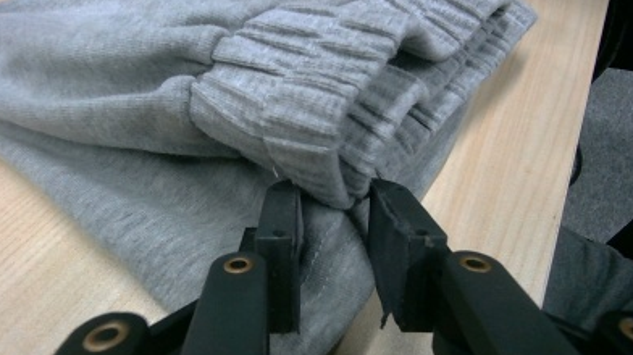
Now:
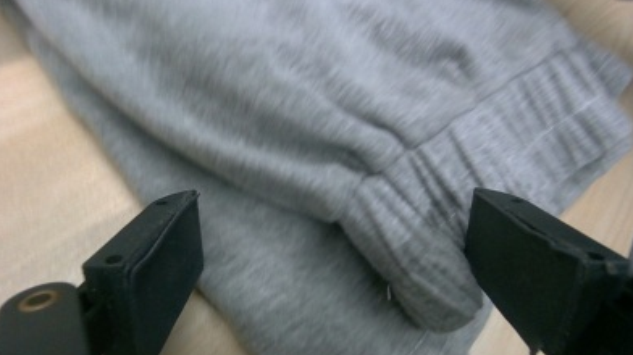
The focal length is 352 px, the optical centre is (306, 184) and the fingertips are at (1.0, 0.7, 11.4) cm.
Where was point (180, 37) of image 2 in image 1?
[52, 49]
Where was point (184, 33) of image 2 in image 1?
[53, 46]
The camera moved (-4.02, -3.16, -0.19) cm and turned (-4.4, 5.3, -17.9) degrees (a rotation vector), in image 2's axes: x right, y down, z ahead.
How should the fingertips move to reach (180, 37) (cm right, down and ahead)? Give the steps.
Match in image 1: (52, 49)
Lens distortion: small
With the camera's turn undone = (52, 49) rotated by (4.4, -5.3, 17.9) degrees = (53, -80)
Parallax in x = 53 - 180 = -127 px
Pixels from centre = 53 - 306 = -253 px
Depth = (focal length × move right - pixels from centre × move ahead) / parallax = (352 × (-4.02) - (-253) × (-0.19)) / (-127) = (-1415.04 - 48.07) / (-127) = -1463.11 / (-127) = 11.5 cm
Right of the camera = (x - centre x) × depth / focal length = (180 - 306) × 11.5 / 352 = -4.1 cm
Down from the camera = (y - centre y) × depth / focal length = (37 - 184) × 11.5 / 352 = -4.8 cm
From the fingertips = (right, down, depth) - fingertips = (-4.1, -4.8, 11.5) - (1.0, 0.7, 11.4) = (-5.1, -5.5, 0.1) cm
Would closing now pinch that exact spot? no
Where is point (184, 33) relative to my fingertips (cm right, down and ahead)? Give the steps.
Match in image 1: (53, 46)
Lens distortion: small
With the camera's turn undone = (53, 46) rotated by (4.4, -5.3, 17.9) degrees = (55, -83)
Parallax in x = 55 - 184 = -129 px
Pixels from centre = 55 - 306 = -251 px
Depth = (focal length × move right - pixels from centre × move ahead) / parallax = (352 × (-4.02) - (-251) × (-0.19)) / (-129) = (-1415.04 - 47.69) / (-129) = -1462.73 / (-129) = 11.3 cm
Right of the camera = (x - centre x) × depth / focal length = (184 - 306) × 11.3 / 352 = -3.9 cm
Down from the camera = (y - centre y) × depth / focal length = (33 - 184) × 11.3 / 352 = -4.8 cm
From the fingertips = (right, down, depth) - fingertips = (-3.9, -4.8, 11.3) - (1.0, 0.7, 11.4) = (-4.9, -5.5, -0.1) cm
Would closing now pinch that exact spot? no
